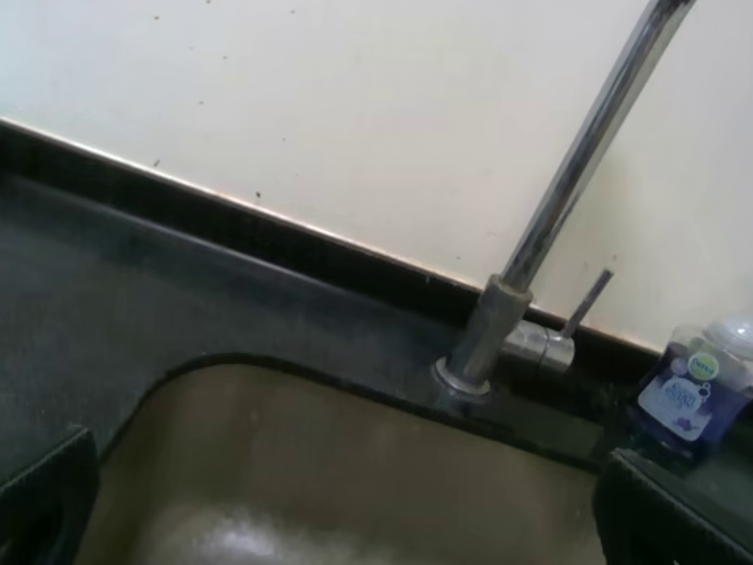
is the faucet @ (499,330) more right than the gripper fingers Yes.
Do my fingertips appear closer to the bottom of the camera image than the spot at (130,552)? No.
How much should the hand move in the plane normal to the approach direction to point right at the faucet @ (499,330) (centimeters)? 11.6 cm right; 14.6 cm down.
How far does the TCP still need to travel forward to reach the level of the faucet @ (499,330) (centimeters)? Around 27.4 cm.
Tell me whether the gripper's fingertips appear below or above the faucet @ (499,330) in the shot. Below.
